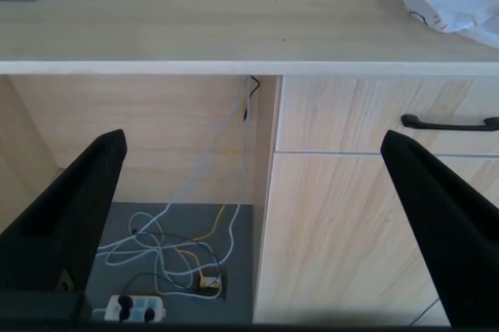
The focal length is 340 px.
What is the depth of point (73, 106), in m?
0.978
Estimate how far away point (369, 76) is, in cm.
38.5
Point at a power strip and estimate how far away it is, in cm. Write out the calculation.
Position in the image: (132, 307)
Opposite edges: (106, 308), (164, 308)
Apparent span = 164 − 106 = 58 px
Real span ≈ 18.8 cm
Distance from the camera = focal length × real span / apparent span = 340 × 18.8 / 58 = 110.2 cm
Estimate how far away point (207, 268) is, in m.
1.170
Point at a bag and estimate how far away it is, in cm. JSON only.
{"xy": [495, 4], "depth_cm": 36.1}
